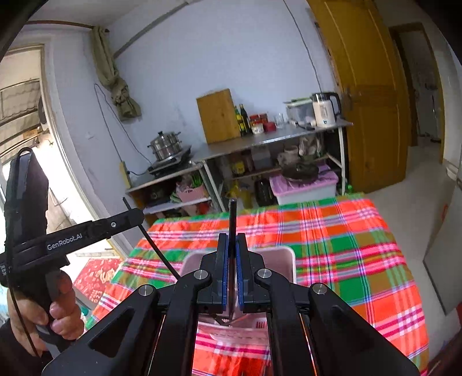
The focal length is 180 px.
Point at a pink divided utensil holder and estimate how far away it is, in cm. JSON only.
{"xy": [188, 195], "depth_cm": 133.3}
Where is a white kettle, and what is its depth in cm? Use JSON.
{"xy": [323, 106], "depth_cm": 95.0}
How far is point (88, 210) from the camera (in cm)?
107.0
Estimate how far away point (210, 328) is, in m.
0.19
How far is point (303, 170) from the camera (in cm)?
126.5
